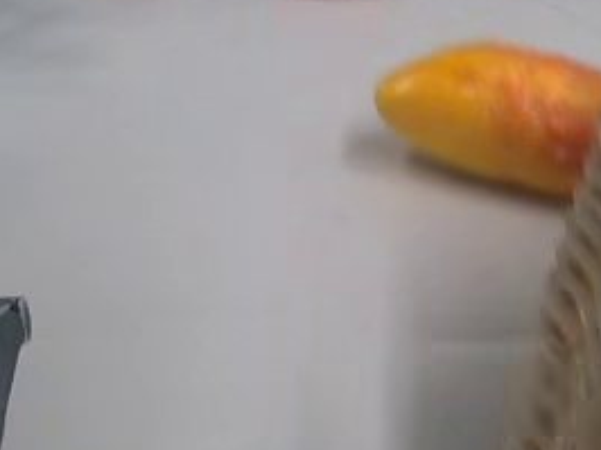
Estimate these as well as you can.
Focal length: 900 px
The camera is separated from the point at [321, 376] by 24.6 centimetres.
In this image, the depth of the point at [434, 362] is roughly 25.3 centimetres.
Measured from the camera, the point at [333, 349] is 25.6 centimetres away.
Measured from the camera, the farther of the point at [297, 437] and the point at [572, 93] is the point at [572, 93].
